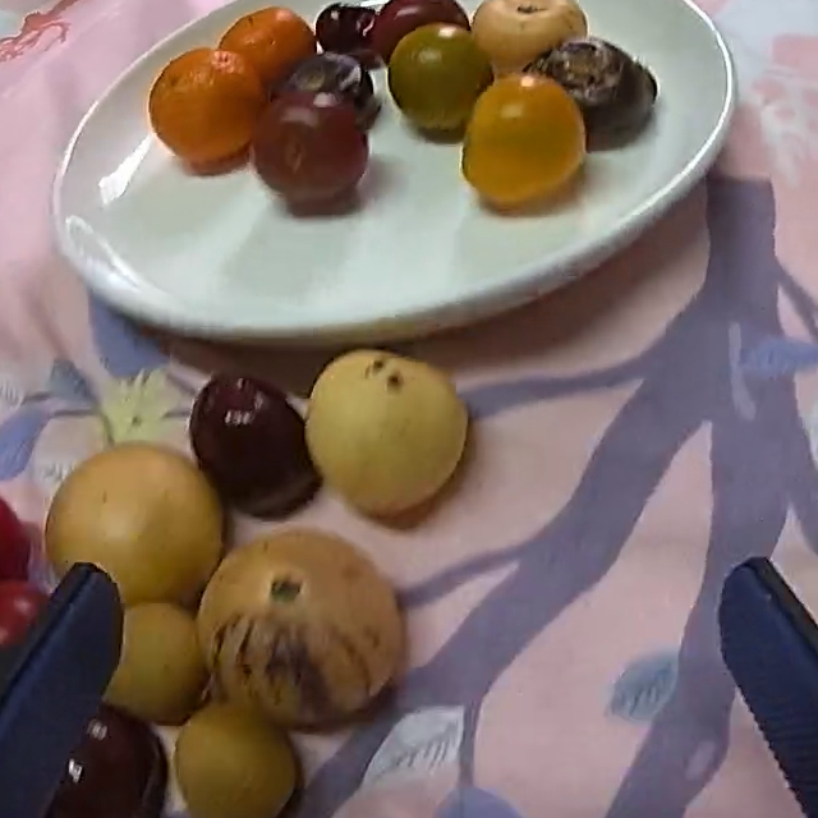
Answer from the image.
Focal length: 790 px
For my lab report, what is the width of the yellow pear seen at (386, 435)? (Unit: centimeters) Number only. -> 3.8
Could you figure out which of the yellow pear seen at (386, 435) and the striped melon-like fruit seen at (303, 626) is farther away? -> yellow pear
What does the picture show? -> A white plate of assorted fruit sits on a pink patterned cloth, with more fruit lying in front of it between the gripper's dark jaws.
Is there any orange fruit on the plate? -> Yes, there is orange fruit on the plate.
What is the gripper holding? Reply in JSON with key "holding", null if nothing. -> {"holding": null}
